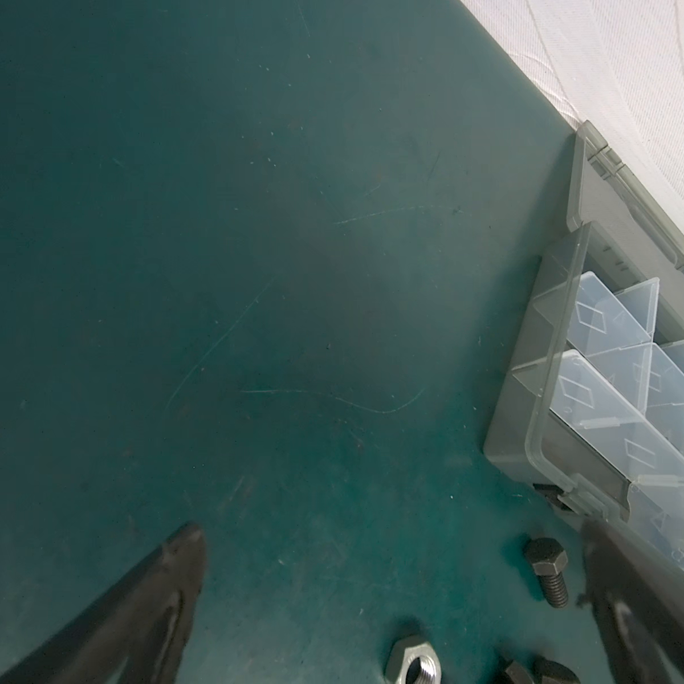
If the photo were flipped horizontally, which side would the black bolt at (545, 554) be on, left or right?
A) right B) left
B
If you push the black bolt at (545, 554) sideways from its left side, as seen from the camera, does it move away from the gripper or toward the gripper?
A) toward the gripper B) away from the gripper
B
